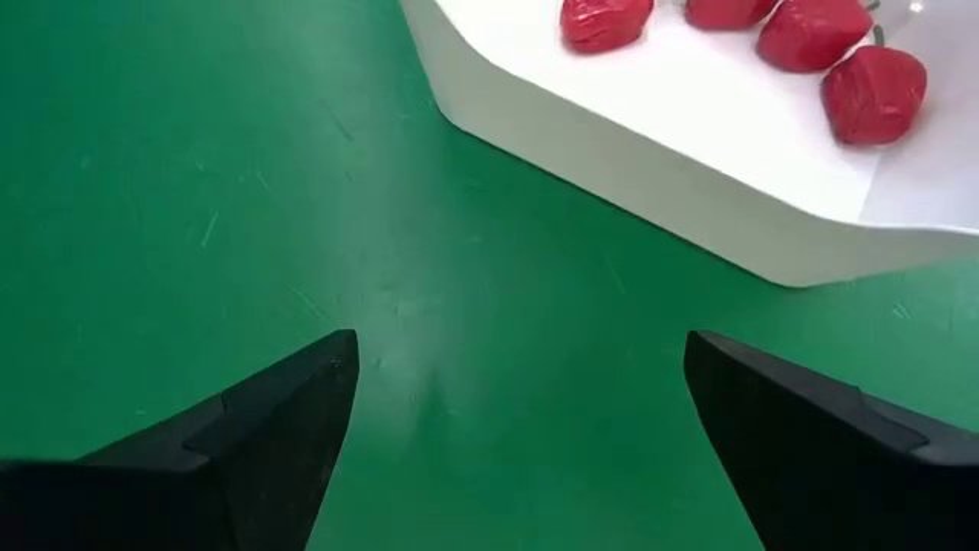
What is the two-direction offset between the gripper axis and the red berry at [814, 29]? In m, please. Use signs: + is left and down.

-0.120, -0.079

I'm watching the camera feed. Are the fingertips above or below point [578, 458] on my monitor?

above

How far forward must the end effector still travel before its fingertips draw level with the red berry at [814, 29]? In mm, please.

122

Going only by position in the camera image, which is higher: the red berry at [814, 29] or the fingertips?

the red berry at [814, 29]

